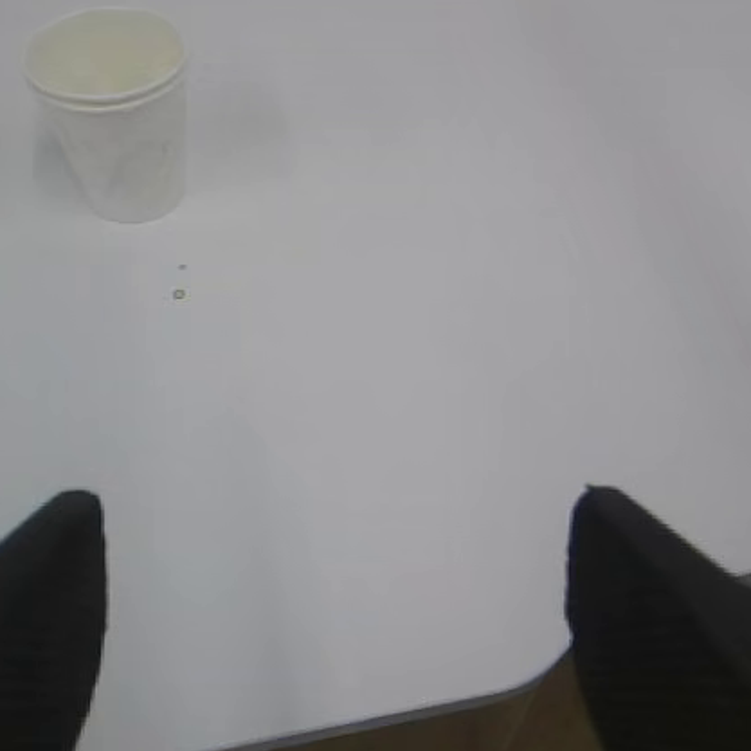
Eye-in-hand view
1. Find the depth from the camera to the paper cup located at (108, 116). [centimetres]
40.4 centimetres
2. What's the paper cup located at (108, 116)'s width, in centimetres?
6.7 centimetres
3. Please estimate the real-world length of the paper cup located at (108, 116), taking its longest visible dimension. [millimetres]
103 millimetres
